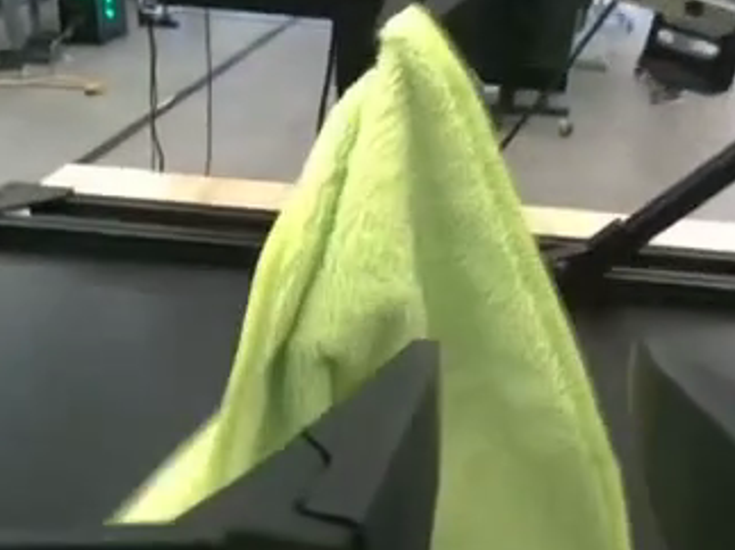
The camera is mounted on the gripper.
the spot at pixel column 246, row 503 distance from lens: 2.5 in
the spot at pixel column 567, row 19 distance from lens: 9.2 in
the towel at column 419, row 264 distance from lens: 5.5 in
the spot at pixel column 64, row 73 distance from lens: 166.2 in
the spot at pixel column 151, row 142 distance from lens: 132.0 in
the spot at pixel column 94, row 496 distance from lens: 16.0 in
